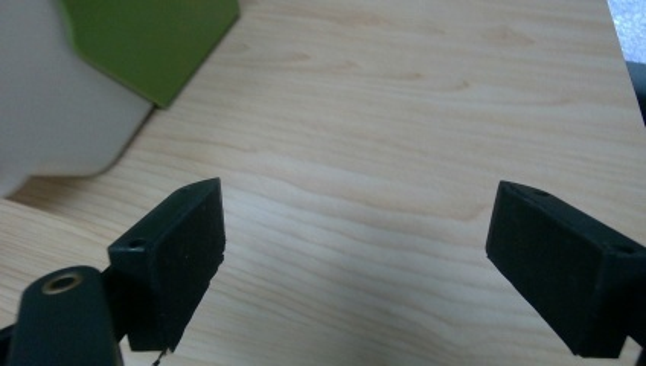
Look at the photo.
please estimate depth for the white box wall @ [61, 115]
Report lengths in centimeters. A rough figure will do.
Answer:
16 centimeters.
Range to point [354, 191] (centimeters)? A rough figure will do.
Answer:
19 centimeters.
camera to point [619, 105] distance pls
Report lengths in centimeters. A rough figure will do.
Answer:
22 centimeters.
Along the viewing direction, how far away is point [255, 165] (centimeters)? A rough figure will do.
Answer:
20 centimeters.
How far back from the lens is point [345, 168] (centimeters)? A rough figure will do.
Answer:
19 centimeters.
